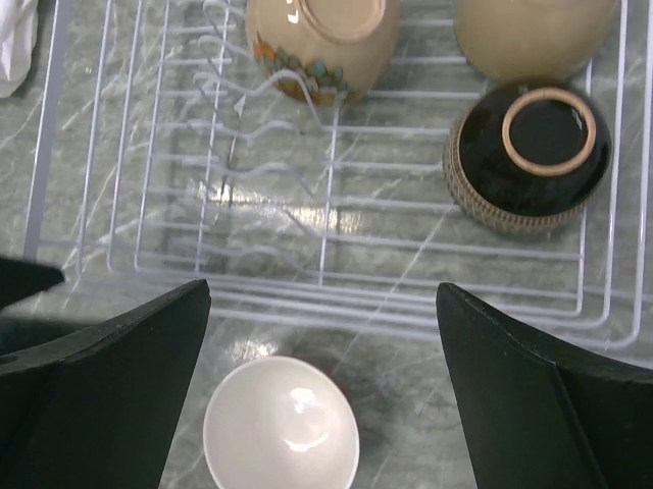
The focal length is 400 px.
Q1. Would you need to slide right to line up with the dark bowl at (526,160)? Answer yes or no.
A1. Yes.

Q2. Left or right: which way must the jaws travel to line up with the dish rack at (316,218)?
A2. Left.

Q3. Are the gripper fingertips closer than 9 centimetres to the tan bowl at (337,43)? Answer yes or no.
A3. No.

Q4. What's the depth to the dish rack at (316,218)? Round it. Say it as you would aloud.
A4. Thirty-five centimetres.

